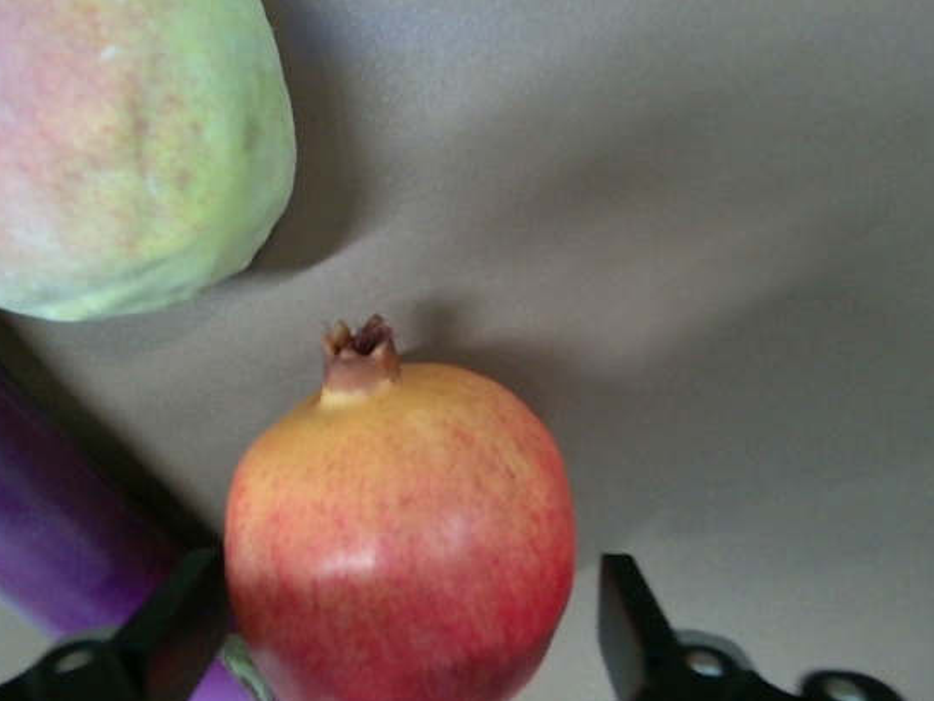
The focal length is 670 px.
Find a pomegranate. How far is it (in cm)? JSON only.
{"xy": [401, 545], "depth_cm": 11.1}
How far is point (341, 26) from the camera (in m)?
0.150
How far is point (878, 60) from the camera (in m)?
0.141
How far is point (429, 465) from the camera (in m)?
0.117
